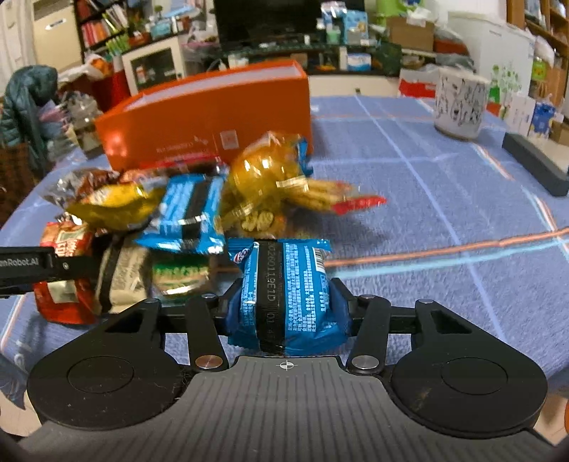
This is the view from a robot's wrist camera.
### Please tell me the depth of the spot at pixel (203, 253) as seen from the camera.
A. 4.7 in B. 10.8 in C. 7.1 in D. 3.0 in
C.

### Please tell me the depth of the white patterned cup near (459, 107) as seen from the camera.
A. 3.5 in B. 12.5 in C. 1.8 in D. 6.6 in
B.

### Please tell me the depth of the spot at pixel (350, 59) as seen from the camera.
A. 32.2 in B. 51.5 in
B.

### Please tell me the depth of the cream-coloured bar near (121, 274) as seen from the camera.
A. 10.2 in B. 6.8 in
B.

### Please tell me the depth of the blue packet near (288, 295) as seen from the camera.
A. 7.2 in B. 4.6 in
B.

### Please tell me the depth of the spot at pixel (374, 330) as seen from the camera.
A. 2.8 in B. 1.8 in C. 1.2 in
A.

